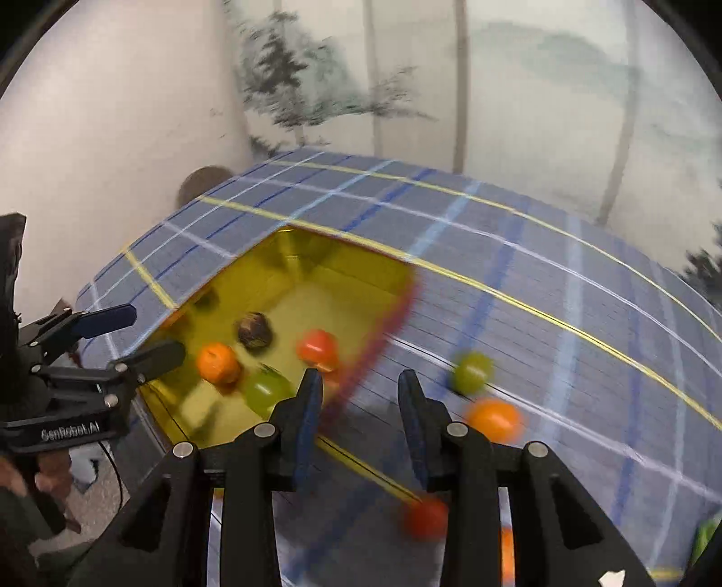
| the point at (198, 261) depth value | 36.4 cm |
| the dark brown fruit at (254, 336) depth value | 24.1 cm |
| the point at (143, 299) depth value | 32.0 cm |
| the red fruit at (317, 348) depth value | 21.9 cm |
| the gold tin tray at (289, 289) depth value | 30.2 cm |
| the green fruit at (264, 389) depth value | 18.8 cm |
